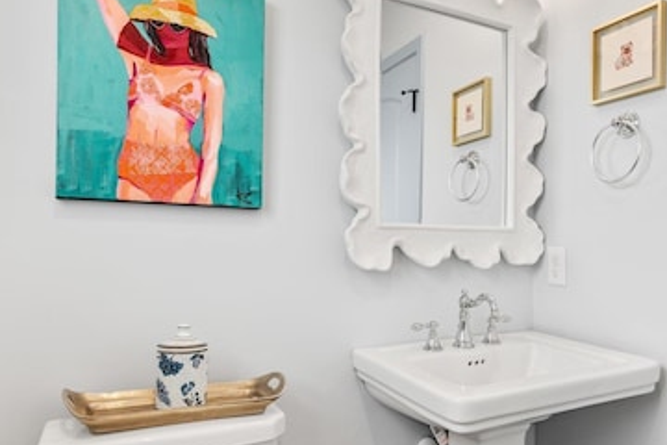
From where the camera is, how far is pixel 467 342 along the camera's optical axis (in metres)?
1.50

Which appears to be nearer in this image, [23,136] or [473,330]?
[23,136]

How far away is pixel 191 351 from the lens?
117 centimetres

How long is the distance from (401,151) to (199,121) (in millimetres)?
542

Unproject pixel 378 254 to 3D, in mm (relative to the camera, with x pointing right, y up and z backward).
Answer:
(129, -91, -1485)

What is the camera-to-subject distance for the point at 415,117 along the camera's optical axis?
1.58 meters

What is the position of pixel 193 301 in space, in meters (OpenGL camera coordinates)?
(-0.32, -0.19, -1.34)

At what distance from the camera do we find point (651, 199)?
4.41 feet

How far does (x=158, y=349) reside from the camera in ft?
3.86

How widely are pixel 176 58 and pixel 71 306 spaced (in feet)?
1.95

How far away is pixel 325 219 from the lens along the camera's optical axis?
147cm

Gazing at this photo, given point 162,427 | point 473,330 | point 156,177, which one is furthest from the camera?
point 473,330

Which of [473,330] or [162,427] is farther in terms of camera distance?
[473,330]

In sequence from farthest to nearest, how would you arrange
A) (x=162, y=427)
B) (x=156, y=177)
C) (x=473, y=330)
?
(x=473, y=330)
(x=156, y=177)
(x=162, y=427)

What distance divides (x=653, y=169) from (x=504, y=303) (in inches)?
23.2

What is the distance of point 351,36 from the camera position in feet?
4.86

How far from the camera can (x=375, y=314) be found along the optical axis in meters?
1.51

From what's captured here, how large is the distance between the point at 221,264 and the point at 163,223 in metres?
0.16

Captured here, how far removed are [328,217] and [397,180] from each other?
0.23m

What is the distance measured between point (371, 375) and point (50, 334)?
722 millimetres

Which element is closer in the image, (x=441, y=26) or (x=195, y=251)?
(x=195, y=251)

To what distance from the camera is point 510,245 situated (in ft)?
5.43

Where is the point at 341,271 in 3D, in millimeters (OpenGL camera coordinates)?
(28, -135, -1479)
